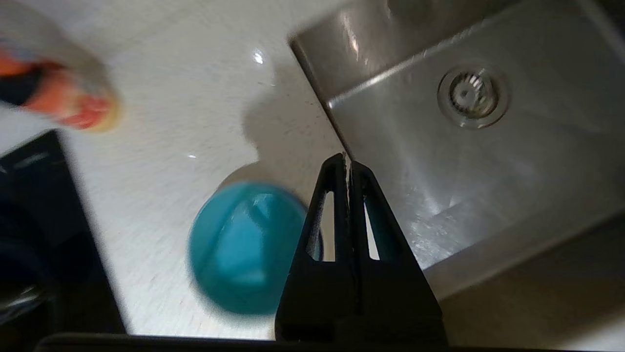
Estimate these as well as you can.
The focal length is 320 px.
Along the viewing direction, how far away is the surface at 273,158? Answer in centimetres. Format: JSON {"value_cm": 34.4}
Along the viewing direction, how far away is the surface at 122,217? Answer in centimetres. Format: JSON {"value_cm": 35.2}
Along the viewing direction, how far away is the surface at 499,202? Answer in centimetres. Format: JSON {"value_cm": 52.2}
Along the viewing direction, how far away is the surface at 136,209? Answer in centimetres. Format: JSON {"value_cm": 35.1}
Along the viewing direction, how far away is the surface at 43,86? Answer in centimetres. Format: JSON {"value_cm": 27.5}
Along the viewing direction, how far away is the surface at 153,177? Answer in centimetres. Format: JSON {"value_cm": 35.7}
